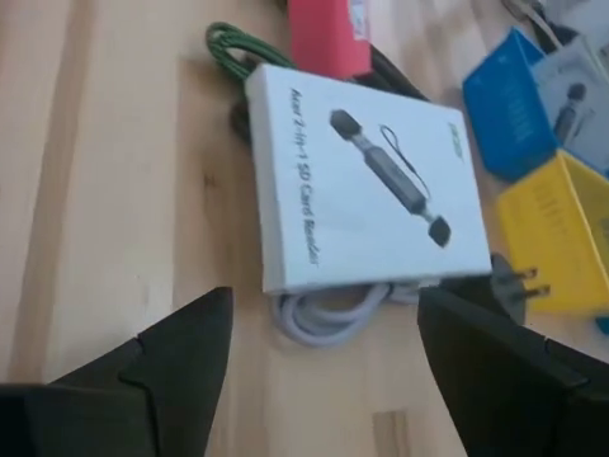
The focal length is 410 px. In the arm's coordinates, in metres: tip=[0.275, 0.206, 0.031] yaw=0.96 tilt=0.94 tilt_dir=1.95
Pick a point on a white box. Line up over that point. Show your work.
White box: at (344, 236)
Going straight down, the gripper lands at: (225, 327)
Gap right in the picture ~ 0.031 m
Gap up in the picture ~ 0.034 m
Picture right, in the arm's axes = (cos(yaw), sin(yaw)) = (cos(0.96), sin(0.96)) = (0.574, 0.819)
Picture up, in the arm's axes = (-sin(yaw), cos(yaw)) = (-0.819, 0.574)
Move = gap right * picture right + gap up * picture up = 0.031 * (0.574, 0.819) + 0.034 * (-0.819, 0.574) = (-0.010, 0.045) m
Goal = tip + move = (0.275, 0.206) + (-0.010, 0.045) = (0.265, 0.251) m
Length of the move = sqrt((-0.010)**2 + 0.045**2) = 0.046 m
Lined up before the move (within 0.02 m)? 0.046 >= 0.02, so no
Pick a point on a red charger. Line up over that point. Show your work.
Red charger: at (330, 43)
Going straight down, the gripper lands at: (225, 327)
Gap right in the picture ~ 0.033 m
Gap up in the picture ~ 0.136 m
Picture right, in the arm's axes = (cos(yaw), sin(yaw)) = (cos(0.96), sin(0.96)) = (0.574, 0.819)
Picture up, in the arm's axes = (-sin(yaw), cos(yaw)) = (-0.819, 0.574)
Move = gap right * picture right + gap up * picture up = 0.033 * (0.574, 0.819) + 0.136 * (-0.819, 0.574) = (-0.092, 0.105) m
Goal = tip + move = (0.275, 0.206) + (-0.092, 0.105) = (0.183, 0.311) m
Length of the move = sqrt((-0.092)**2 + 0.105**2) = 0.140 m
Lined up before the move (within 0.02 m)? 0.140 >= 0.02, so no
